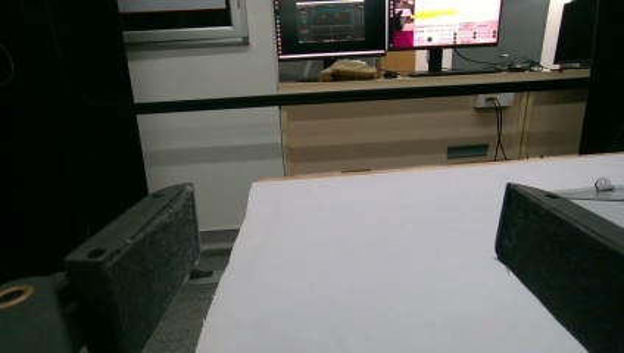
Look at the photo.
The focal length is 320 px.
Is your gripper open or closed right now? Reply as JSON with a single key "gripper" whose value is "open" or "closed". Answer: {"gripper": "open"}
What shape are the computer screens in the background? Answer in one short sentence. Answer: The computer screens are rectangular.
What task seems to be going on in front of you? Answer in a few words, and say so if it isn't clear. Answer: Unclear; no task is evident.
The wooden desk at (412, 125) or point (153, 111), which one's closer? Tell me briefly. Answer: Going with point (153, 111).
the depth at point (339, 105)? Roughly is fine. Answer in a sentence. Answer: I'd estimate 5 ft.
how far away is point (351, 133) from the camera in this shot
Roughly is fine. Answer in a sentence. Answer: It's roughly 5 ft from the lens.
